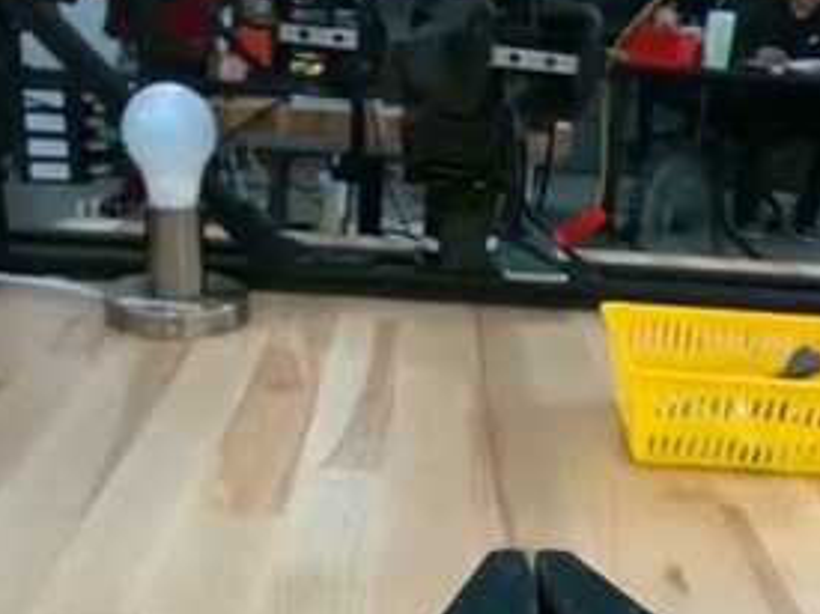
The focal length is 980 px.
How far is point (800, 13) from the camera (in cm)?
338.4
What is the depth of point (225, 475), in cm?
47.1
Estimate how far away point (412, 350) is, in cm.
64.6
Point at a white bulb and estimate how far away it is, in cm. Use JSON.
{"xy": [168, 126], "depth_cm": 60.6}
